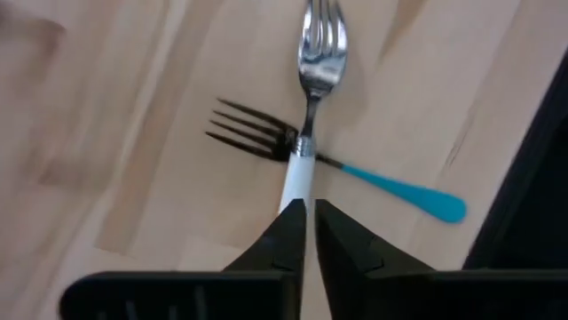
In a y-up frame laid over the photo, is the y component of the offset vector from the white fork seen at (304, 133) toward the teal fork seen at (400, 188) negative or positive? negative
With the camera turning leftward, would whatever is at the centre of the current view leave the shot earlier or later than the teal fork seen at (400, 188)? later
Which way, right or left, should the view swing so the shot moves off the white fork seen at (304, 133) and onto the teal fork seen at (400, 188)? right
